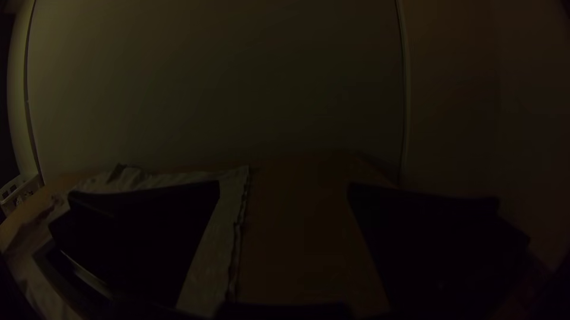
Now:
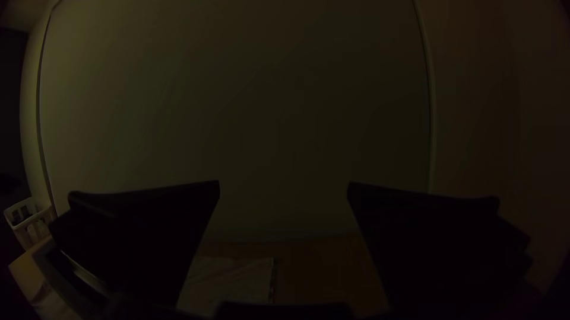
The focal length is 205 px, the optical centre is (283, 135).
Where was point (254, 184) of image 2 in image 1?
[230, 98]
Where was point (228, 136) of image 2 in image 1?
[207, 54]
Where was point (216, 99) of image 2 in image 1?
[197, 23]
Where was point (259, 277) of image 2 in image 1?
[234, 184]
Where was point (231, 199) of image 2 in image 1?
[209, 116]
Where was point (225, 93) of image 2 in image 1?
[205, 18]
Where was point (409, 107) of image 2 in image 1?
[380, 34]
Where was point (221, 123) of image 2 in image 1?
[201, 43]
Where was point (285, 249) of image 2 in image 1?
[261, 163]
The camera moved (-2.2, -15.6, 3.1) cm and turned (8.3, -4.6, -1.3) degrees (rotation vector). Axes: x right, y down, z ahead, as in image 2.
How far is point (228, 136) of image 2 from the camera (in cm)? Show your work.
Match in image 1: (207, 54)
Lens distortion: too large to triangulate
Depth ≈ 52.0 cm
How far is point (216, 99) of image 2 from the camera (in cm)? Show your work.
Match in image 1: (197, 23)
Lens distortion: too large to triangulate
Depth ≈ 50.7 cm
